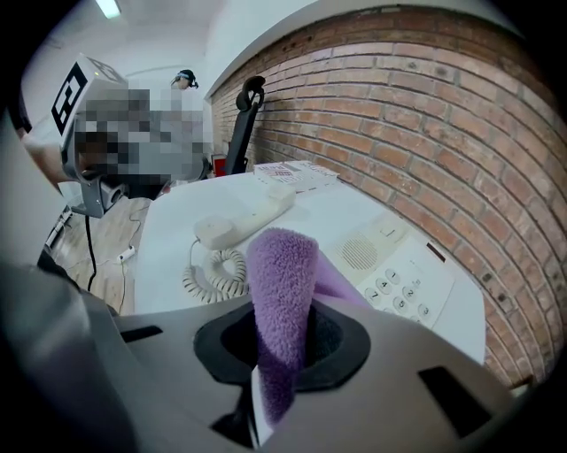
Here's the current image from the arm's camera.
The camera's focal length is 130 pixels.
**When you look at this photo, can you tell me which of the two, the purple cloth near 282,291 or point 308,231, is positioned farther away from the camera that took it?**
point 308,231

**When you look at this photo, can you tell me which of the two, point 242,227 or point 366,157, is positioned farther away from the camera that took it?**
point 366,157

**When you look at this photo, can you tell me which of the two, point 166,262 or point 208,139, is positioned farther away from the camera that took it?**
point 208,139

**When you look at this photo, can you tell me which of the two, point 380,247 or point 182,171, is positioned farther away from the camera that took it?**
point 380,247

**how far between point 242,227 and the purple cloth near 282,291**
~153 millimetres

